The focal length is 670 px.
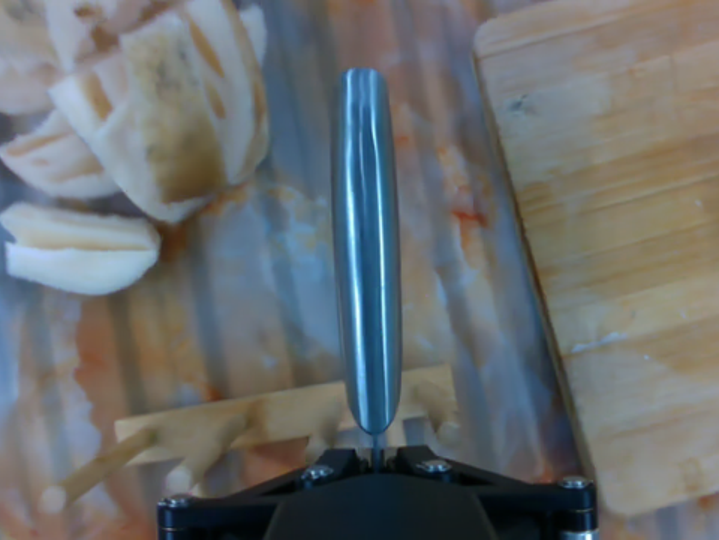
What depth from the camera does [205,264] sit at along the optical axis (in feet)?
1.084

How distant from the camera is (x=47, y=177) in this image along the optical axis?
0.308 metres

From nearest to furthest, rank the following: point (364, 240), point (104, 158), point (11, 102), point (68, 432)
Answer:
point (364, 240) → point (104, 158) → point (11, 102) → point (68, 432)

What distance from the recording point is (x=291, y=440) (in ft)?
1.049

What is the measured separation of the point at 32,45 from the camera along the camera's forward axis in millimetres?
262

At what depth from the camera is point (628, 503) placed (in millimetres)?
304

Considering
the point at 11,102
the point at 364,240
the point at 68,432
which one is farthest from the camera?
the point at 68,432

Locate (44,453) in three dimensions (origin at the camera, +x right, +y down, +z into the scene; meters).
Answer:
(-0.151, 0.088, 0.331)

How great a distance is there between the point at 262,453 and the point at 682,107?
0.253 metres

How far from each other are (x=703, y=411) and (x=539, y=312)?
0.085m

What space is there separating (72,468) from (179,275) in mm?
106

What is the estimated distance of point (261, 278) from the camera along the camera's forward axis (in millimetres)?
329

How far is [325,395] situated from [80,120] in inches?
6.23

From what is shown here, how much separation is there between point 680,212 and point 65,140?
277mm

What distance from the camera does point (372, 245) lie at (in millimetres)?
152

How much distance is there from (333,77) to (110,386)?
0.184 m

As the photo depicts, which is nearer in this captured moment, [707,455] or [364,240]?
[364,240]

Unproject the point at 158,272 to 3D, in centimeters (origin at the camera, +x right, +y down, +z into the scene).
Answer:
(-9.7, 0.1, 33.1)

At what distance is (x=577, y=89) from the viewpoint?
0.310m

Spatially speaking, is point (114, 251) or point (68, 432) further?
point (68, 432)

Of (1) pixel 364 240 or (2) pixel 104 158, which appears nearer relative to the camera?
(1) pixel 364 240

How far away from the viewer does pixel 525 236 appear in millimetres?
312

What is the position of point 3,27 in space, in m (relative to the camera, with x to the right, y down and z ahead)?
(-0.133, -0.091, 0.260)
